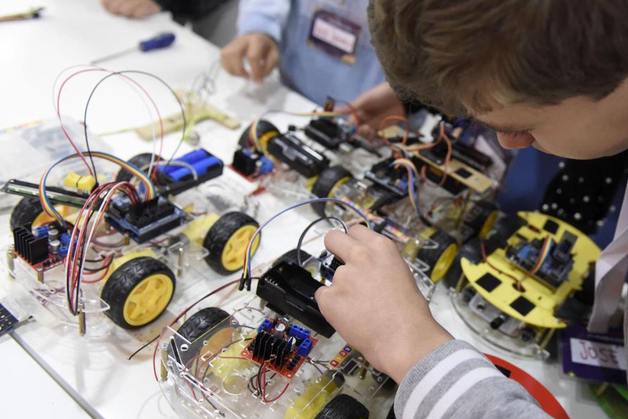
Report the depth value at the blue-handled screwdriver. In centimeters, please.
Approx. 98.8 cm.

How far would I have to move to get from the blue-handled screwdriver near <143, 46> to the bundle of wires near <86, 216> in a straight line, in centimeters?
Approx. 45.3 cm.

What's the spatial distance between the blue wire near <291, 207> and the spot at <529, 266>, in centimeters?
Approx. 23.5 cm.

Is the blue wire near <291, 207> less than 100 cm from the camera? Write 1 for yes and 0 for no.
1

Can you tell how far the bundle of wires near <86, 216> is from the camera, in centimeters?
Approx. 59.6 cm.

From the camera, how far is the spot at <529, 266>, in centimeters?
Approx. 71.2 cm.

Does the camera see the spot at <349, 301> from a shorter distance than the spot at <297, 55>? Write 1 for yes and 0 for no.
1

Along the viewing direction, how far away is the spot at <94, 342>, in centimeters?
Approx. 60.0 cm.

